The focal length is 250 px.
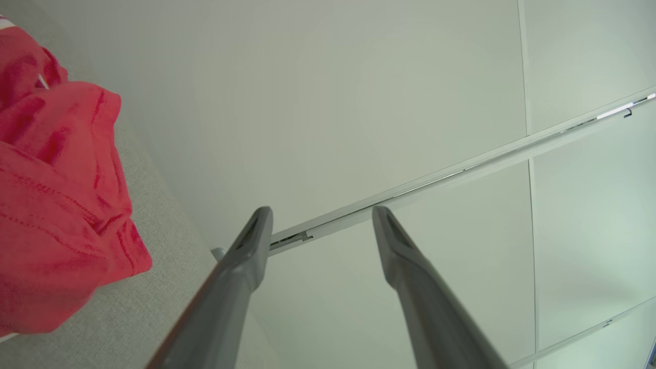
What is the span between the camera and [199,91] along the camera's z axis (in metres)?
0.59

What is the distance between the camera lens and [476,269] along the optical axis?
2.880ft

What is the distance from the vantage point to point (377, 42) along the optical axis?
0.62 m

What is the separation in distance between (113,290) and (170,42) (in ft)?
1.87

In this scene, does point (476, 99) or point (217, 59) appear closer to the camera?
point (217, 59)

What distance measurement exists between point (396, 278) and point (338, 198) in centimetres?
66.8

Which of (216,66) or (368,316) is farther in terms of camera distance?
(368,316)

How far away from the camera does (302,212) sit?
74.4 cm

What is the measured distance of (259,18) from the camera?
0.56 metres

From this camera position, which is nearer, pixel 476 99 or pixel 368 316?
pixel 476 99

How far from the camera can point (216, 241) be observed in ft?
2.39

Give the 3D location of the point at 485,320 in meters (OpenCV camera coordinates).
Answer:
(0.615, 0.486, 0.961)

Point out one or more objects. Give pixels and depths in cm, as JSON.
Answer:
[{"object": "wall", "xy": [359, 102], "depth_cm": 66.1}, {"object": "table", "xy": [154, 292], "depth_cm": 25.5}]

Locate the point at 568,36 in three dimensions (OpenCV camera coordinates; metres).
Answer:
(0.669, -0.446, 0.651)

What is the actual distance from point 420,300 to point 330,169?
0.66 meters

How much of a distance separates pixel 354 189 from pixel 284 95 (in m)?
0.32

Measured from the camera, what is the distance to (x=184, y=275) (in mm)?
318

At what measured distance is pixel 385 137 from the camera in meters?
0.70
